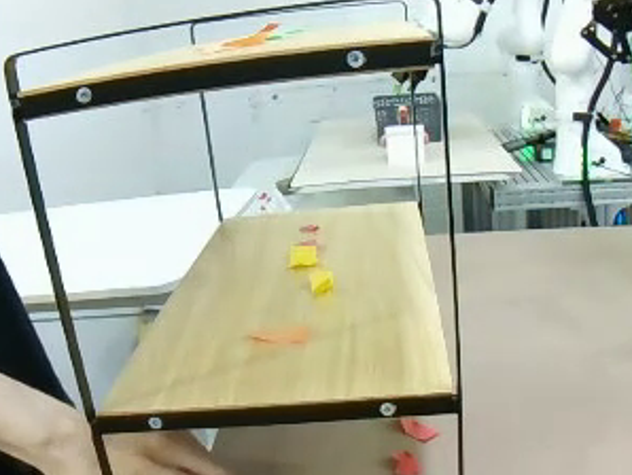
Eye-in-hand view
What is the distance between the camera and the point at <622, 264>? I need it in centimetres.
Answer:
99.6
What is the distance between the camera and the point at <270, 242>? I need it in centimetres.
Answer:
66.9
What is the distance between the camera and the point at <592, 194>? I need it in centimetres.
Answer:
196.1
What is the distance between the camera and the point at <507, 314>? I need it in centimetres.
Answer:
86.4
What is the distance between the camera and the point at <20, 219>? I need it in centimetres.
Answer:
177.4
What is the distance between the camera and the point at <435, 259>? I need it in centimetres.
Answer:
106.0
